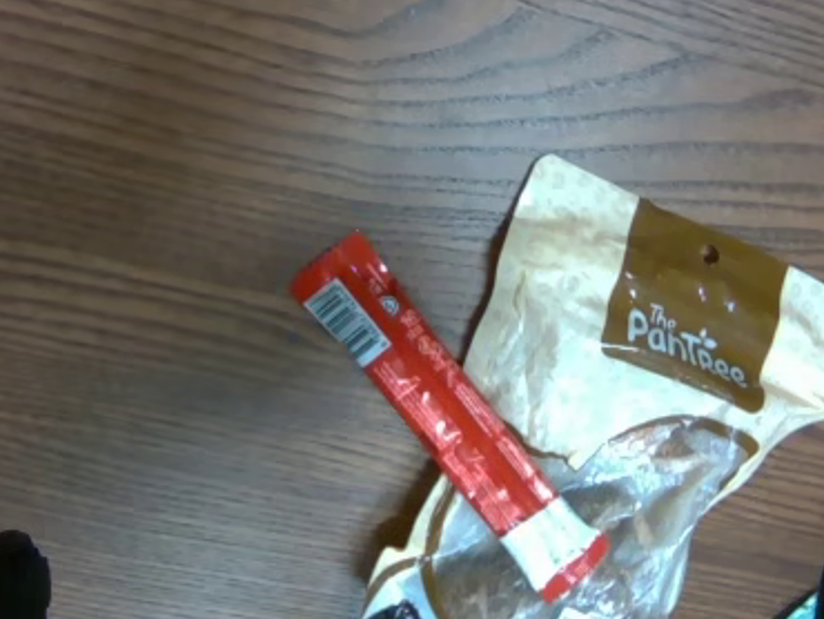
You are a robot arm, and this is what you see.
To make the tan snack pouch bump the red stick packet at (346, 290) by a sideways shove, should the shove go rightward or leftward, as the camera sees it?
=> leftward
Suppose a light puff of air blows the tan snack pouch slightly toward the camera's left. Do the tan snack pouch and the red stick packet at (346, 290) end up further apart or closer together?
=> closer together
